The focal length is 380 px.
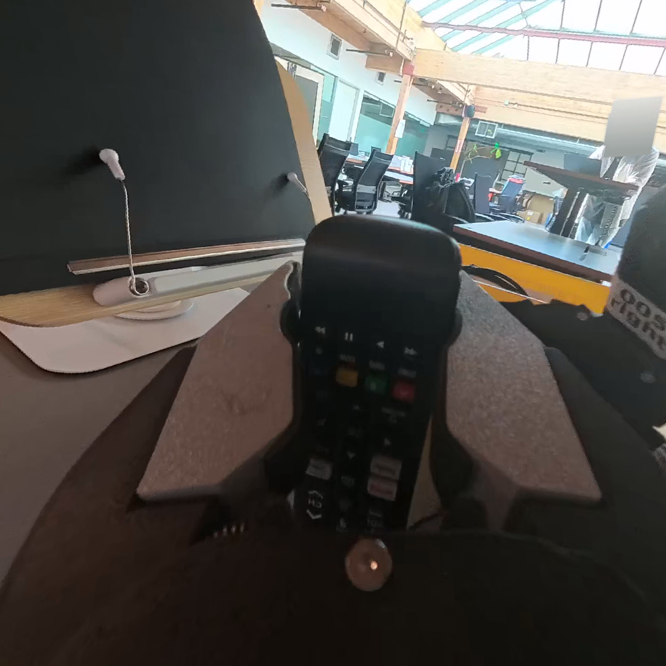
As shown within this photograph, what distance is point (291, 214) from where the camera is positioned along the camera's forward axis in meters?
0.393

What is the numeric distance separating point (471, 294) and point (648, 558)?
0.232ft

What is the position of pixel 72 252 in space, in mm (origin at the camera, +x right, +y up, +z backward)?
(-150, 50, -236)

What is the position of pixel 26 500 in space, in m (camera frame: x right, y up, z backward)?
(-0.154, -0.083, -0.220)

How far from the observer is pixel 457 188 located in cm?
210.1

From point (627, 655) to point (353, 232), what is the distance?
8.9 cm

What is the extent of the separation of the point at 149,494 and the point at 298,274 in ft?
0.257

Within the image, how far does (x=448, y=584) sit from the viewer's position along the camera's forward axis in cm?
5.0

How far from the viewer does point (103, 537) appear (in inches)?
2.49

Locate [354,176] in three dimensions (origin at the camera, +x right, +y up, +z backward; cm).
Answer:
(26.9, 177.5, -406.0)

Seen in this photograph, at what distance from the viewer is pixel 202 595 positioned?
0.171 feet

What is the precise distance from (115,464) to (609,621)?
76 millimetres

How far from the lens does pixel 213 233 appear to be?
0.313 meters

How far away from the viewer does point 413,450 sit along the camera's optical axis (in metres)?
0.113

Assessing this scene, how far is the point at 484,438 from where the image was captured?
0.229 ft

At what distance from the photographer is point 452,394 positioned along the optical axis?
79 millimetres

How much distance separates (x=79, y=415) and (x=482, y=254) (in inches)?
20.51
